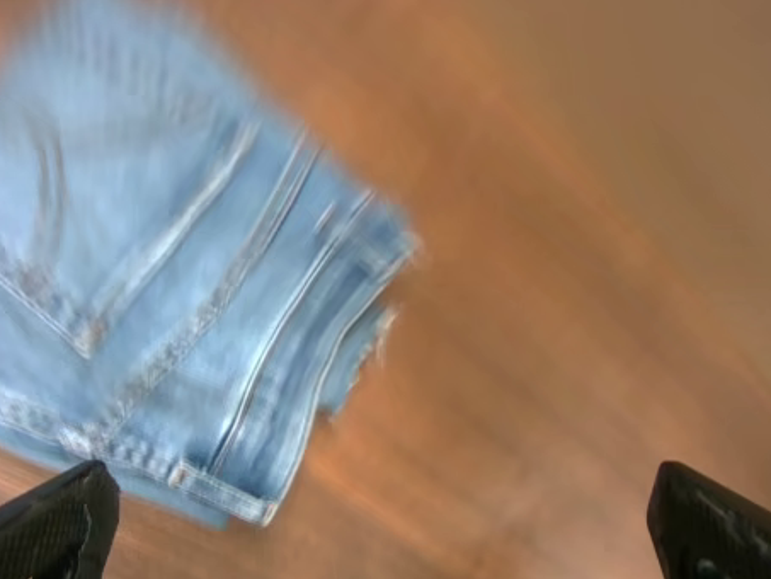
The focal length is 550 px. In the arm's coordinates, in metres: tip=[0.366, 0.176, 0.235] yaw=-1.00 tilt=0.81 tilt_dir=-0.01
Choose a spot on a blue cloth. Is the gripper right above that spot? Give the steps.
Blue cloth: pixel (123, 259)
Where the gripper would land: (172, 428)
Offset right in the image: about -0.030 m
Offset up in the image: about 0.087 m
Image right, in the arm's axes = (cos(yaw), sin(yaw)) = (cos(-1.00), sin(-1.00)) = (0.540, -0.841)
Image up, in the arm's axes = (-sin(yaw), cos(yaw)) = (0.841, 0.540)
Move = offset right * image right + offset up * image up = -0.030 * (0.540, -0.841) + 0.087 * (0.841, 0.540) = (0.057, 0.072) m
New position = tip + move = (0.366, 0.176) + (0.057, 0.072) = (0.423, 0.248) m
Distance to move = sqrt(0.057^2 + 0.072^2) = 0.092 m
Lined up (within 0.02 m)? 0.092 >= 0.02, so no
